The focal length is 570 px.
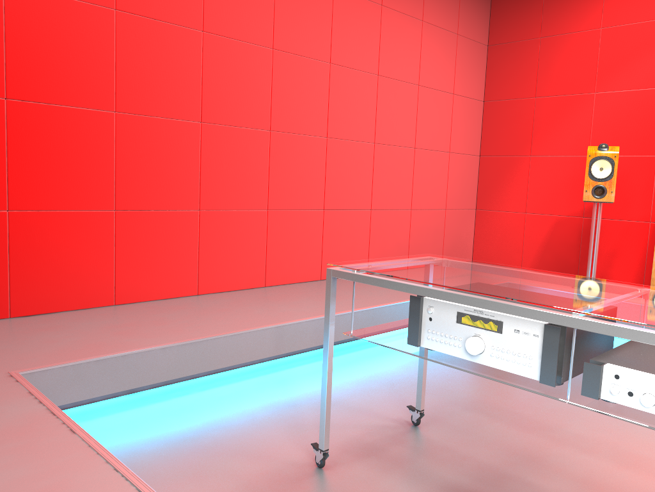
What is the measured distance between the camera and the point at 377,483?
1805mm

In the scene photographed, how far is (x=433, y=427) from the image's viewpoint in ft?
7.37

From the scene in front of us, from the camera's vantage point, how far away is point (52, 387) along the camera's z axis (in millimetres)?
2030

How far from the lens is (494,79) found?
5.17m

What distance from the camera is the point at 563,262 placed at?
189 inches

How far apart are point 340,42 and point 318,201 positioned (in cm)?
110

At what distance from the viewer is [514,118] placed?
5.05m

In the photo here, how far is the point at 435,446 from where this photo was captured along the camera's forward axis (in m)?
2.09

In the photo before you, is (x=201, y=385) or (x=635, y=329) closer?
(x=635, y=329)

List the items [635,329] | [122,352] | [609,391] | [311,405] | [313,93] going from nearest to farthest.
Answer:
[635,329], [609,391], [122,352], [311,405], [313,93]

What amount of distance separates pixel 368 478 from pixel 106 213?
189 cm

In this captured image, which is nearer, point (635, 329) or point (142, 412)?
point (635, 329)

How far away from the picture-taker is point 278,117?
361cm

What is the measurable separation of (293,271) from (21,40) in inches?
80.7

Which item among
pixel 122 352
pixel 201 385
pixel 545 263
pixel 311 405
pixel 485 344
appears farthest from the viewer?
pixel 545 263

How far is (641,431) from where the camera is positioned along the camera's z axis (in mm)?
2297

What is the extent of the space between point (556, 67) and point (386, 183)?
1.81 meters

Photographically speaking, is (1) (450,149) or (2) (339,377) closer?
(2) (339,377)

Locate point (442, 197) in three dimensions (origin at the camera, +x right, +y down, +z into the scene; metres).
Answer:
(1.01, -0.42, 4.97)

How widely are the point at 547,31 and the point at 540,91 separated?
503 mm

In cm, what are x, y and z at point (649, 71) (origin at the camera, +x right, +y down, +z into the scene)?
(242, -131, 426)

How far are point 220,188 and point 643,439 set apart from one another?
2454mm

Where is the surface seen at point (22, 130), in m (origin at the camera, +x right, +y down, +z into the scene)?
(-1.40, -0.53, 2.59)
